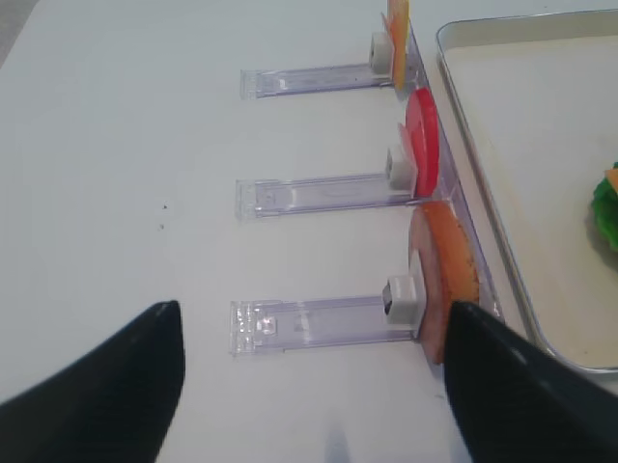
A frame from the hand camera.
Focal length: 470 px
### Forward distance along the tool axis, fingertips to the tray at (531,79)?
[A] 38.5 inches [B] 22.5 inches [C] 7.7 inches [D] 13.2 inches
[D] 13.2 inches

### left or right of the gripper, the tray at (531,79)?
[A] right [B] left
[A] right

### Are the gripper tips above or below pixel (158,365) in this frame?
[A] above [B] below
[A] above

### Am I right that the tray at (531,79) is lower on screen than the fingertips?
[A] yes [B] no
[B] no

